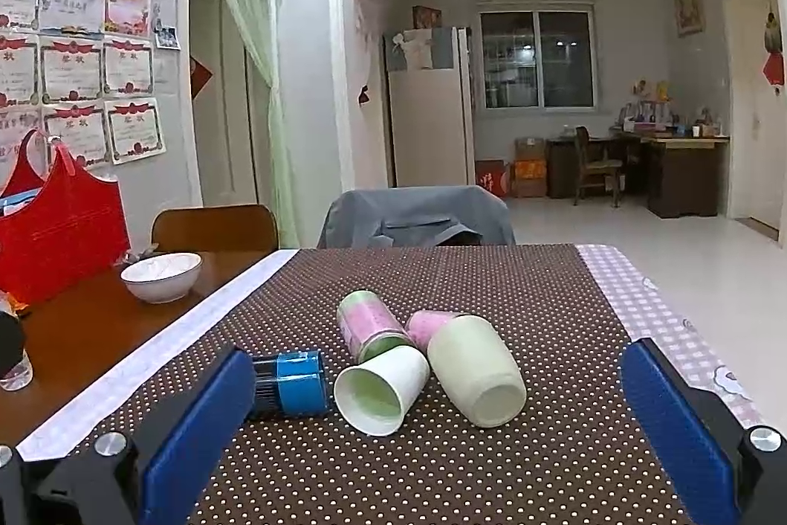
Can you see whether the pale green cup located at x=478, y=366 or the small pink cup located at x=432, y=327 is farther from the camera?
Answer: small pink cup
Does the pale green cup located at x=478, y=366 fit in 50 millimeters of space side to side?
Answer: Nope
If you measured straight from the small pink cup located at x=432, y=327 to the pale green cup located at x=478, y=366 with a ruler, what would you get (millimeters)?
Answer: 102
